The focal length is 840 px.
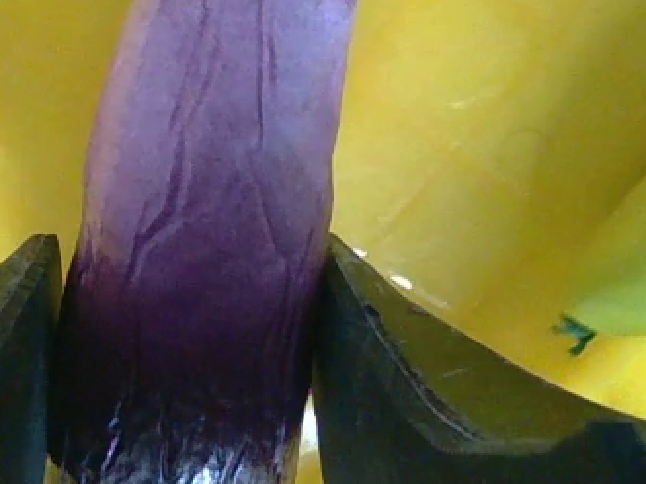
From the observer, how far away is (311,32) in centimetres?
10.7

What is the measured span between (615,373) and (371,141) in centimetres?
7.1

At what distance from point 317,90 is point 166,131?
2.0cm

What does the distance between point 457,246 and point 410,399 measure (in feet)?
0.275

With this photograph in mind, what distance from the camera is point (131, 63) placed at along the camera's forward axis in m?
0.106

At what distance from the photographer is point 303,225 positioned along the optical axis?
0.114 m

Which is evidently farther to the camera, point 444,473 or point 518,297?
point 518,297

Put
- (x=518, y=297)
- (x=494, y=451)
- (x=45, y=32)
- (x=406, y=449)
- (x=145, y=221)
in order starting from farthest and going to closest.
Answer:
(x=518, y=297) → (x=45, y=32) → (x=145, y=221) → (x=406, y=449) → (x=494, y=451)

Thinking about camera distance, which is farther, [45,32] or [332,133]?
[45,32]

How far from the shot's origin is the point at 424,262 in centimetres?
16.7

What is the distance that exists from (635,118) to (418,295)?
0.166 feet

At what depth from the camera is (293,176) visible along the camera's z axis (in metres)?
0.111

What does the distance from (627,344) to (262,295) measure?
0.094 meters

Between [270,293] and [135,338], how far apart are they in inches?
0.75

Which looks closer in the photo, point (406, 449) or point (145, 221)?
point (406, 449)

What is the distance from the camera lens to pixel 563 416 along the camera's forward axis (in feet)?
0.257

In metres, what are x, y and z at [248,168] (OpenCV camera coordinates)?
(-0.010, -0.010, 0.109)

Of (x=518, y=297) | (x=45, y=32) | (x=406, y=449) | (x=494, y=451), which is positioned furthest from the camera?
(x=518, y=297)

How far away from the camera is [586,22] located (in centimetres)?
14.6

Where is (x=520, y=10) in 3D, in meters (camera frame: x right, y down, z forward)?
(0.032, -0.039, 0.144)

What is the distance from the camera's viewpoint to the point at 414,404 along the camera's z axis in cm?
8.4

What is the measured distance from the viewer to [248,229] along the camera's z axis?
110 millimetres

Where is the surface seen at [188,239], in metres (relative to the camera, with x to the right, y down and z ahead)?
(-0.018, 0.000, 0.109)
